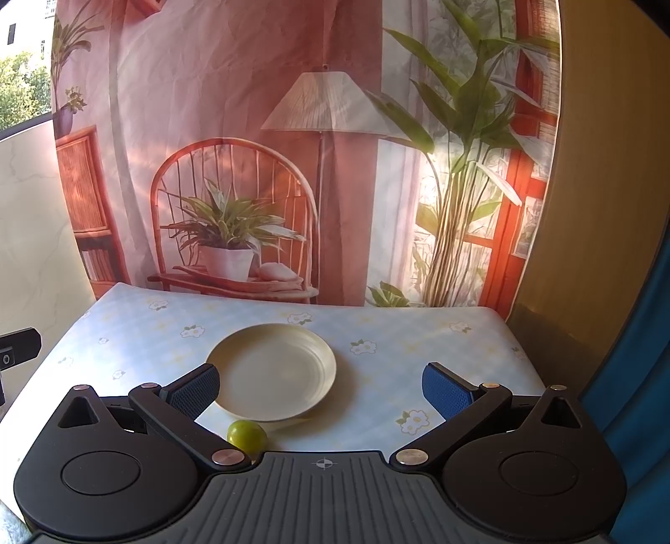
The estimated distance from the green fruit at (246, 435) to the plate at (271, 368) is 0.15 meters.
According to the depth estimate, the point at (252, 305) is 0.62 meters from the camera.
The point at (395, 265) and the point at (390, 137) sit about 0.28 meters from each other.
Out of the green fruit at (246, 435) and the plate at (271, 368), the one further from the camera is the plate.
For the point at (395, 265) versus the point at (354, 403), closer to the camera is the point at (354, 403).
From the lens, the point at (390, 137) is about 0.54 meters away.
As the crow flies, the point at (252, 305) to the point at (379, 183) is 0.35 meters.
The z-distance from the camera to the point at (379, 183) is 0.59 meters.
